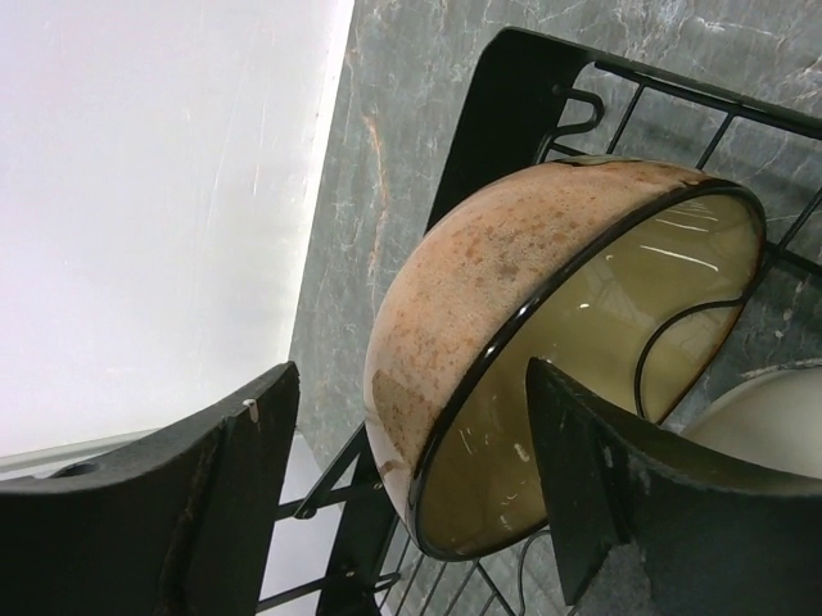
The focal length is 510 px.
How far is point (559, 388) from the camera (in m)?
0.117
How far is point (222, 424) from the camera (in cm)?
9.6
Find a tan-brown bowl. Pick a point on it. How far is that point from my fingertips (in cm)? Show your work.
Where the fingertips would meet: at (412, 372), depth ≈ 14.9 cm
Tan-brown bowl: at (560, 266), depth ≈ 9.5 cm
Ahead = object depth - fingertip depth = 9.5 - 14.9 = -5.4 cm
Right of the fingertips ≈ 2.9 cm
Down from the fingertips ≈ -2.7 cm
Straight-line distance = sqrt(ahead^2 + right^2 + down^2) = sqrt((-5.4)^2 + 2.9^2 + (-2.7)^2) = 6.7 cm
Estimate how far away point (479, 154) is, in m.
0.202
